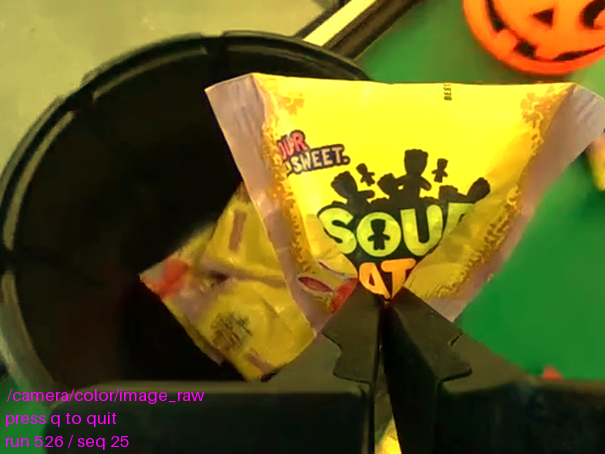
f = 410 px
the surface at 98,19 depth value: 137 cm.
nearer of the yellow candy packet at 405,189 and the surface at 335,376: The surface at 335,376.
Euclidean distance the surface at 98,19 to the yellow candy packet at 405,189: 158 cm.
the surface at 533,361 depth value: 28 cm.
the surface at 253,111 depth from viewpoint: 10 cm.
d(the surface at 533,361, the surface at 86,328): 28 cm.
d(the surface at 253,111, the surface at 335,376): 7 cm.
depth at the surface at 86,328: 18 cm.
